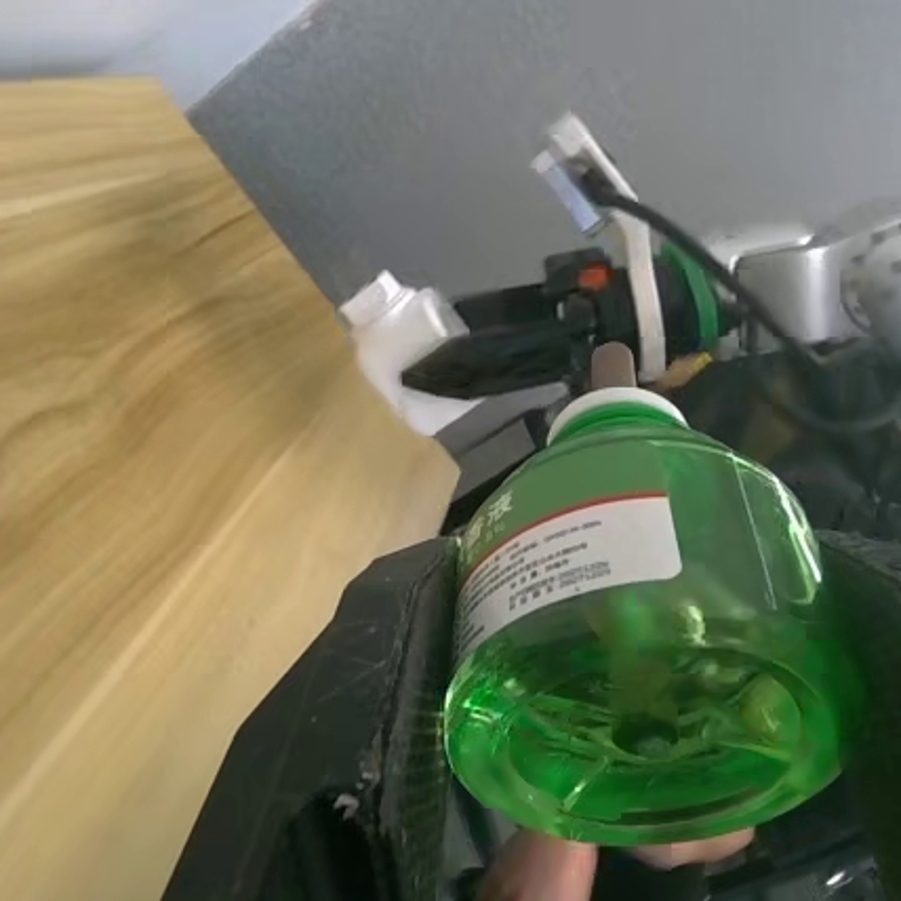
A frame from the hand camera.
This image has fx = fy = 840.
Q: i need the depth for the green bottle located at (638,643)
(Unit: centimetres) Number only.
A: 7.2
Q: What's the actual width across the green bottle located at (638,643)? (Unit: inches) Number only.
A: 1.3
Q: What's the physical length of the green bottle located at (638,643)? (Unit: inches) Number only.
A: 2.3
